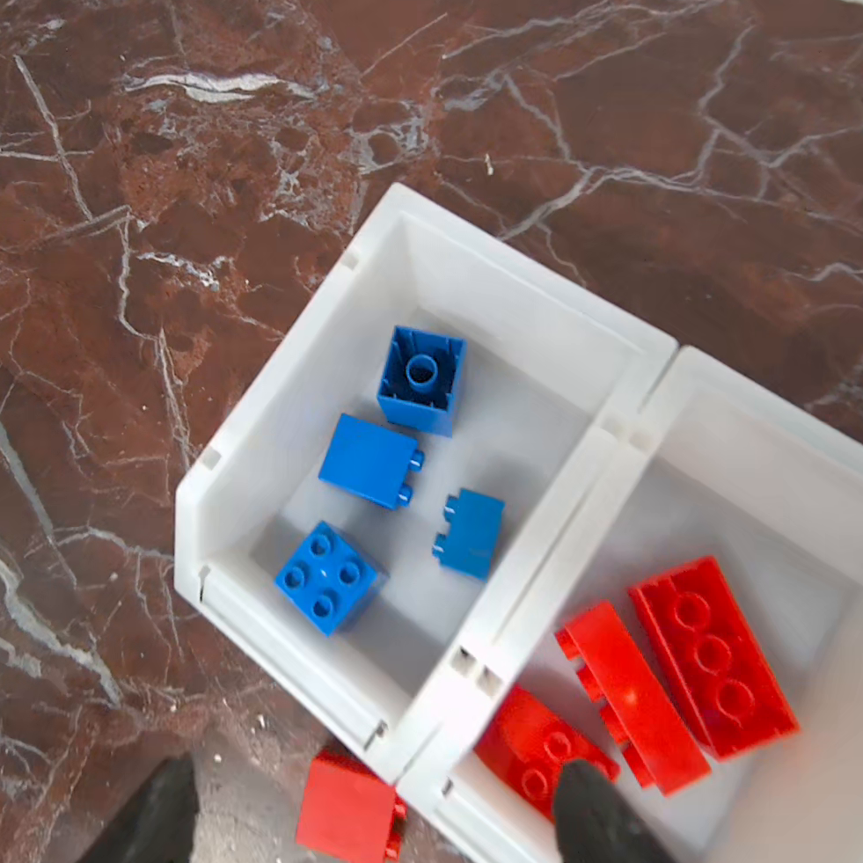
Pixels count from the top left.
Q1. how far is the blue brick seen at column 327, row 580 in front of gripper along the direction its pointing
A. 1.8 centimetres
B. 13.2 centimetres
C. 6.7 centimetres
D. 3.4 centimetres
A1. B. 13.2 centimetres

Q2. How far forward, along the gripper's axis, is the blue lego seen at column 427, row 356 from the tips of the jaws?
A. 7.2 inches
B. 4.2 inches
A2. A. 7.2 inches

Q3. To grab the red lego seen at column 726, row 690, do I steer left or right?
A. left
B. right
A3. B. right

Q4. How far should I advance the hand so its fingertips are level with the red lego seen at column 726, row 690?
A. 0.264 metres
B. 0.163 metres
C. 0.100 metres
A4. C. 0.100 metres

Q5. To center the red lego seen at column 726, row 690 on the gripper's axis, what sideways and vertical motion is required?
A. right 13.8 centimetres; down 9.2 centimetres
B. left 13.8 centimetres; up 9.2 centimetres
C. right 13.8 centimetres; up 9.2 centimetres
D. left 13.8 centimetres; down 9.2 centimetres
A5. A. right 13.8 centimetres; down 9.2 centimetres

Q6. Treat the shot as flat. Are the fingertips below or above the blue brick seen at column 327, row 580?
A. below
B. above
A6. A. below

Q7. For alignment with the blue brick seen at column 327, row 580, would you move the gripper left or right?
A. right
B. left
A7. B. left

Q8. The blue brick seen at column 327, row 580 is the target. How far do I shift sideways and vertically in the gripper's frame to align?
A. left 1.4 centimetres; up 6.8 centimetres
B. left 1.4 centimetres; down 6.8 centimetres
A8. B. left 1.4 centimetres; down 6.8 centimetres

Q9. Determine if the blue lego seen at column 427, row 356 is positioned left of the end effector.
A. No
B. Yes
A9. A. No

